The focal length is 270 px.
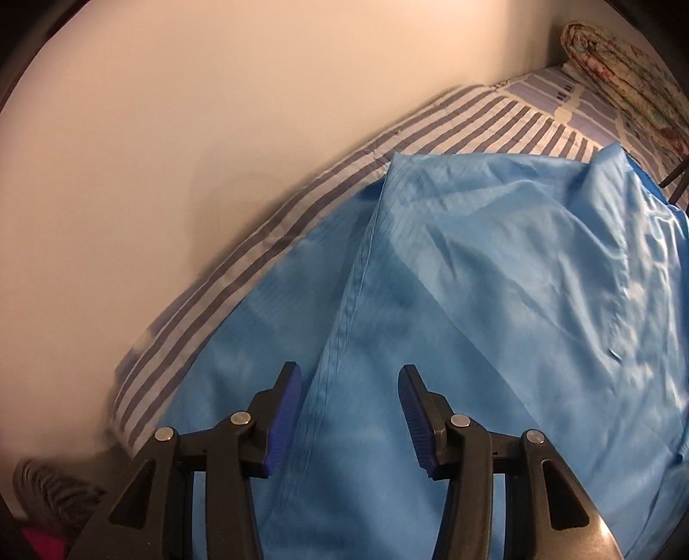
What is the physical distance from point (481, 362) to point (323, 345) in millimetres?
100

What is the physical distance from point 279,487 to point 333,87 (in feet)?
1.20

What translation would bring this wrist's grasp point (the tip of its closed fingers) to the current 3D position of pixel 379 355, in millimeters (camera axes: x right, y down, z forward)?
(20, -1, 30)

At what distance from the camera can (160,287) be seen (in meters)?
0.24

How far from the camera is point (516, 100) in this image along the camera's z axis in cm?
25.7

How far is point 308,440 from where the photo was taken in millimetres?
146

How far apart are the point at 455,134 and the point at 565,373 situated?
25.5 centimetres

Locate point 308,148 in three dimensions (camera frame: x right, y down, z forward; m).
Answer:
(-0.042, -0.165, 0.263)

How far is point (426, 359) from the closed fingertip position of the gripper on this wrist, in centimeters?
5.3

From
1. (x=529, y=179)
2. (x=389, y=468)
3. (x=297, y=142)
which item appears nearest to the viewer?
(x=389, y=468)

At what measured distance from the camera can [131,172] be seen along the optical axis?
0.15m

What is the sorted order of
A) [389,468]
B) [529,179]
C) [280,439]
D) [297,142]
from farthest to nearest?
1. [297,142]
2. [529,179]
3. [389,468]
4. [280,439]

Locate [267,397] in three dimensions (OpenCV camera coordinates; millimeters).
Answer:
(-28, 35, 87)

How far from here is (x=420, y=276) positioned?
0.17 m

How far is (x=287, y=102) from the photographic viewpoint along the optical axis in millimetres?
209

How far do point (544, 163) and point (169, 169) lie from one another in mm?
367

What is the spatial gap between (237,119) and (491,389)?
293mm

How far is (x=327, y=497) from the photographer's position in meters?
0.13

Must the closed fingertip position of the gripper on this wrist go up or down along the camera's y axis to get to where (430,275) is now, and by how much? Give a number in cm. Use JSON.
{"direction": "up", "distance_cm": 5.1}

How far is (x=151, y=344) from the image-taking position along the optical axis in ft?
0.69

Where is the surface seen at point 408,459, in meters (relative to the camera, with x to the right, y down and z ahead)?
(0.037, 0.096, 0.133)

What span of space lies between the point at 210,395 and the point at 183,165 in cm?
19.5

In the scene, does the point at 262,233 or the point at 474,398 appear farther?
the point at 262,233

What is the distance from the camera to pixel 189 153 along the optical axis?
18.0 cm

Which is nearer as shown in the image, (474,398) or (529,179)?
(474,398)

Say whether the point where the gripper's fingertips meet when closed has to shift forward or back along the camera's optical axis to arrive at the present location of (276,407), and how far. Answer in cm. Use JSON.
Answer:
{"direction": "back", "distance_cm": 4.8}

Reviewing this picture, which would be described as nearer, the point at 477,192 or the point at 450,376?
the point at 450,376
